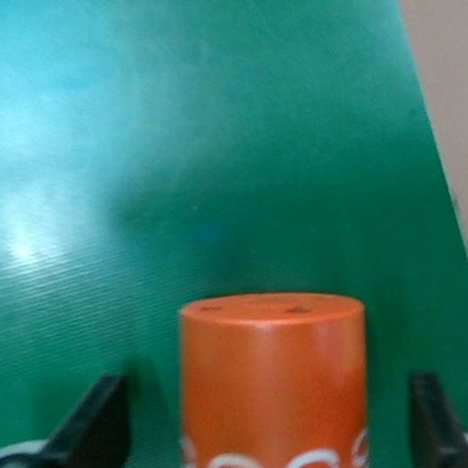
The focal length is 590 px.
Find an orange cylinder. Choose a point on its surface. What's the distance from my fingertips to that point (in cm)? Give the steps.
Where the fingertips would meet: at (270, 394), depth ≈ 16.4 cm
Orange cylinder: at (271, 409), depth ≈ 11.8 cm
Forward = object depth − fingertip depth = 11.8 − 16.4 = -4.6 cm
Right of the fingertips ≈ 0.3 cm
Down from the fingertips ≈ -1.5 cm
Distance = √(forward² + right² + down²) = √((-4.6)² + 0.3² + (-1.5)²) = 4.8 cm
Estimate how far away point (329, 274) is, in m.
0.169
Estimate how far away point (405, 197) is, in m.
0.172
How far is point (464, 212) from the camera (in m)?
0.251
